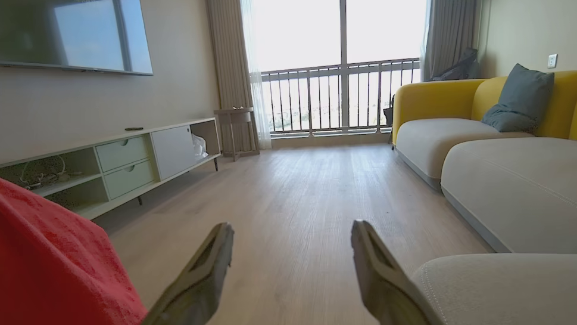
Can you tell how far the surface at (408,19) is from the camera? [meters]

3.298

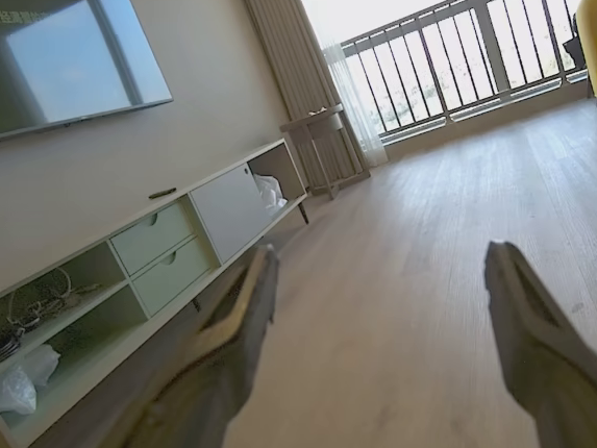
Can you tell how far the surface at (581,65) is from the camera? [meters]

2.867

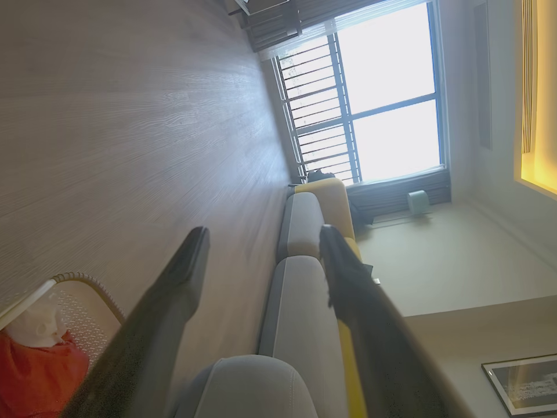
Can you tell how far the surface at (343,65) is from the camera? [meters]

3.362

